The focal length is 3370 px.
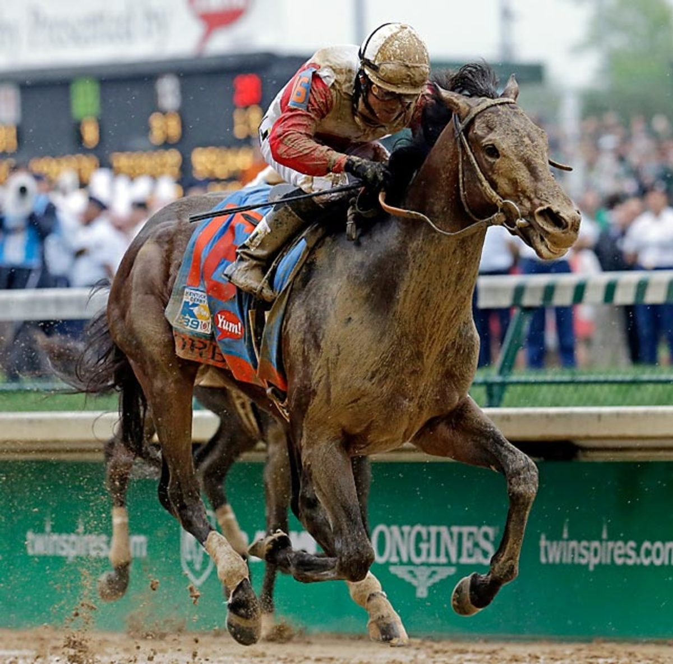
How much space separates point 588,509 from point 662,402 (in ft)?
2.67

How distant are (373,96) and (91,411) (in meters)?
5.34

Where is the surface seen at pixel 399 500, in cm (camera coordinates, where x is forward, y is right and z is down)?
(1645, 31, 82)

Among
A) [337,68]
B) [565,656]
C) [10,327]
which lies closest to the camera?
[337,68]

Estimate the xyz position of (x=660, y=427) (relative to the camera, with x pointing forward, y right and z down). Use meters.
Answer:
(15.04, 1.45, 0.43)

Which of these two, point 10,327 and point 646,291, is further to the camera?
point 10,327

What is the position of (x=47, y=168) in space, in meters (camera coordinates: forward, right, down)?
(31.92, -2.74, -1.55)

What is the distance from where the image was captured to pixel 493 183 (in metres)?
11.3

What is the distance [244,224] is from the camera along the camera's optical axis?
13.7 metres

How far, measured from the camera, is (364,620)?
16.4m

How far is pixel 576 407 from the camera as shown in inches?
619

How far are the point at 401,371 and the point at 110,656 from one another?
3574 millimetres

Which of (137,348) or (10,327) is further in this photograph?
(10,327)

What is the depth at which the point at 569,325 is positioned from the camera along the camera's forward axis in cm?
2006

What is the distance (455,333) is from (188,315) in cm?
191

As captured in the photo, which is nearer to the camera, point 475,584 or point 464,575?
point 475,584

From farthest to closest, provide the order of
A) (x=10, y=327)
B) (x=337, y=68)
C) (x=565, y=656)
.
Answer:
1. (x=10, y=327)
2. (x=565, y=656)
3. (x=337, y=68)

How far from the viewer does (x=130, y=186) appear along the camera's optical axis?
31.1 meters

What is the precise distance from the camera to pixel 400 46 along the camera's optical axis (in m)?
12.0

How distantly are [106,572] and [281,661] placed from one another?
80.1 inches

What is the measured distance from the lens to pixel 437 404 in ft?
40.8

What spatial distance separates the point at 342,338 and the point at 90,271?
42.3ft

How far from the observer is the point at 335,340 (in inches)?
480
